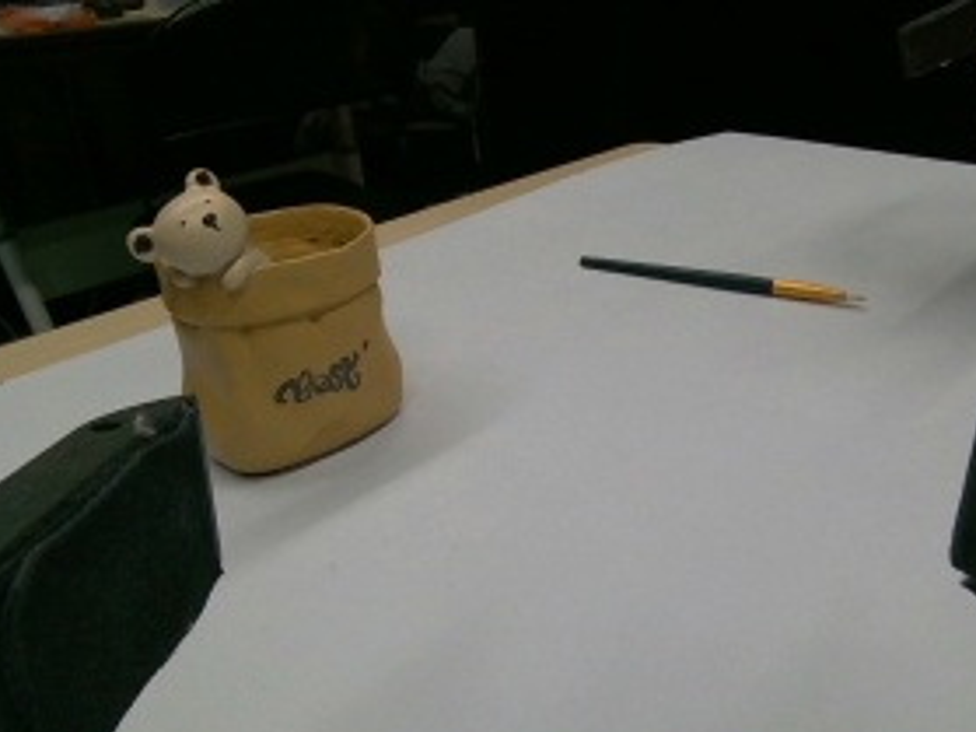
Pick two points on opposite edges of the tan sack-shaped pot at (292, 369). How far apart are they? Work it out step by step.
Real size: about 10.1 cm
Edge pixels: (257, 214), (310, 460)
Size in pixels = sqrt((310 - 257)^2 + (460 - 214)^2) = 252 px
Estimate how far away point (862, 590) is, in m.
0.217
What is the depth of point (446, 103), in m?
1.983
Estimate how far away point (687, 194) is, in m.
0.539
